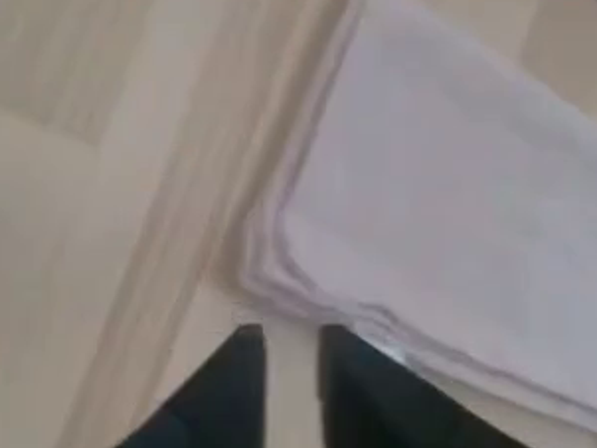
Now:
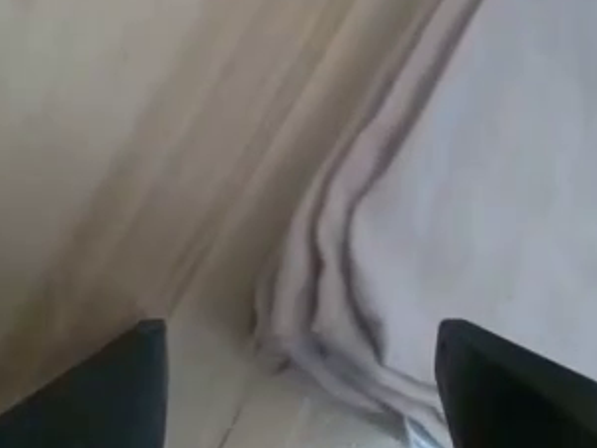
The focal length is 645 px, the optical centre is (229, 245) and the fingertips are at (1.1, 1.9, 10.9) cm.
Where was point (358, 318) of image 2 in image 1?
[286, 266]
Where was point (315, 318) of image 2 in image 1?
[261, 269]
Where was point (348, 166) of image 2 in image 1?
[273, 188]
